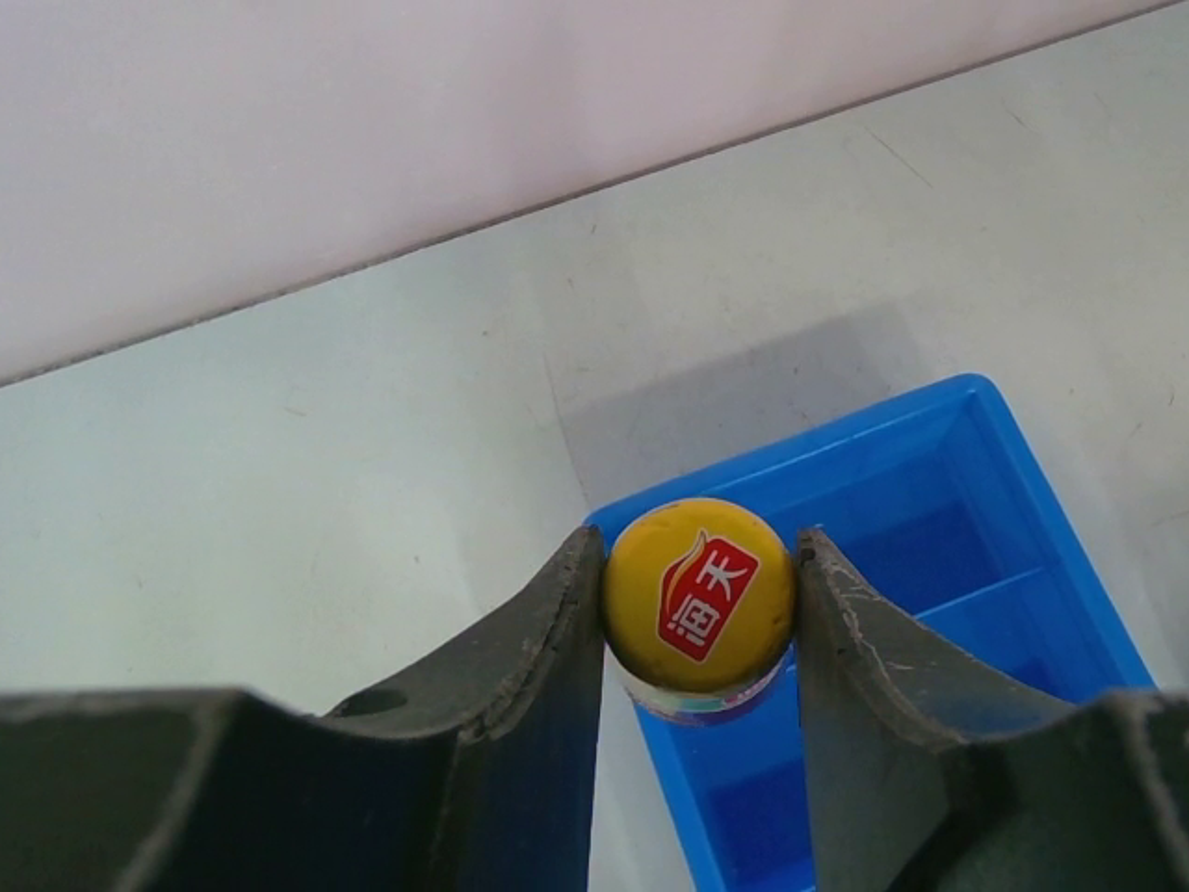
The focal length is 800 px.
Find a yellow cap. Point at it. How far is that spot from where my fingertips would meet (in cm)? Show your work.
Where the fingertips would meet: at (703, 544), depth ≈ 14.9 cm
Yellow cap: at (699, 575), depth ≈ 12.9 cm
Ahead = object depth - fingertip depth = 12.9 - 14.9 = -2.0 cm
Right of the fingertips ≈ 0.0 cm
Down from the fingertips ≈ 0.3 cm
Total distance = √(ahead² + right² + down²) = √((-2.0)² + 0.0² + 0.3²) = 2.0 cm
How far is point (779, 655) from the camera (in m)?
0.130
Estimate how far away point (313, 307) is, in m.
0.482
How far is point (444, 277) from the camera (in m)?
0.485
